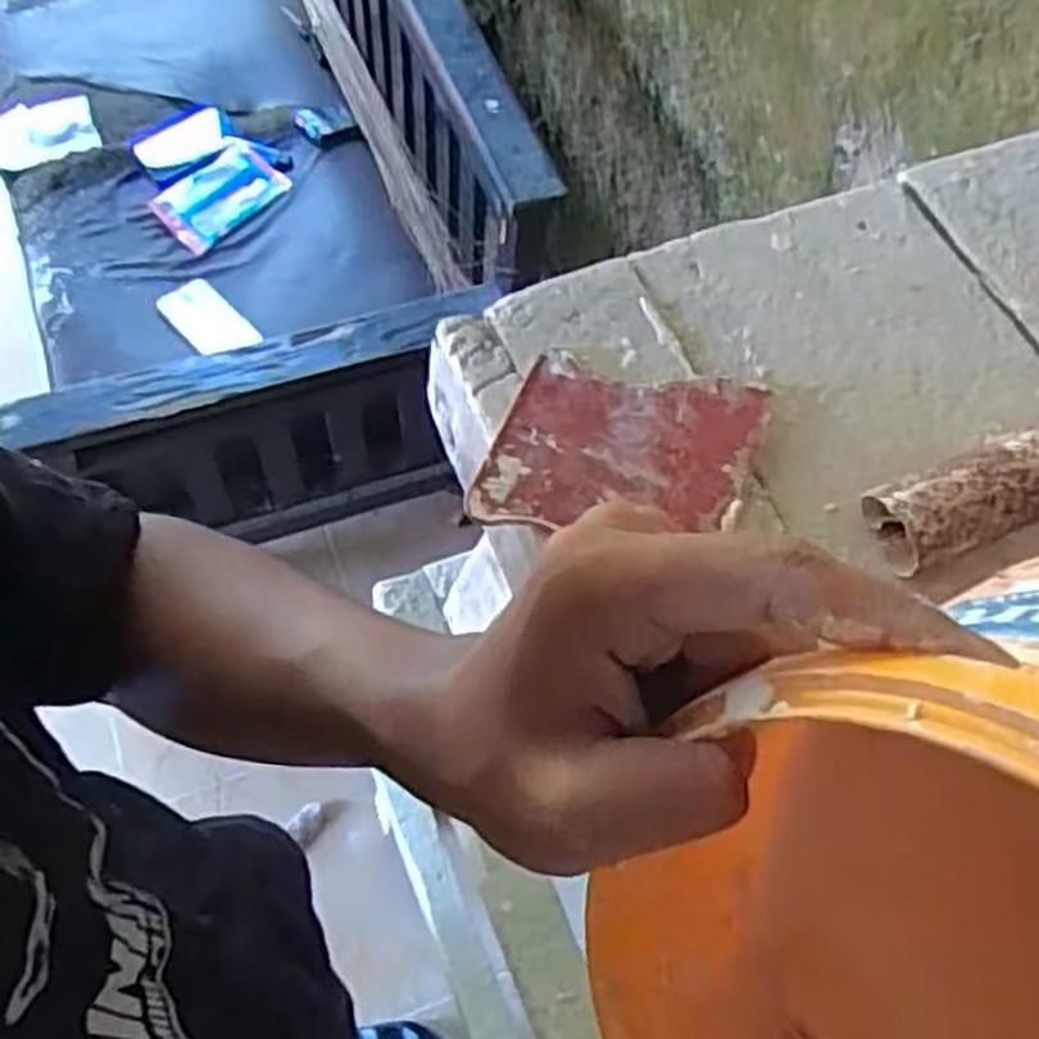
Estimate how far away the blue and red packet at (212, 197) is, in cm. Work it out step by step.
Endpoints: (168, 231), (273, 151)
Physical span ≈ 19.5 cm
Span in the image = sqrt((273 - 168)^2 + (231 - 151)^2) = 132 px
Focal length ≈ 980 px
Distance = focal length * physical span / span in the image = 980 * 19.5 / 132 = 144.8 cm
